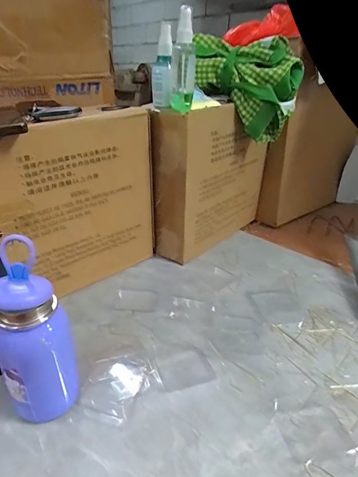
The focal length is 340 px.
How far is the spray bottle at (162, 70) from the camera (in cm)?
52.2
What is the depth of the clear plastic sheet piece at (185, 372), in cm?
41.9
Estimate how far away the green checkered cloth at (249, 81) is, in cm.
59.0
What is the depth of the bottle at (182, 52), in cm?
50.9
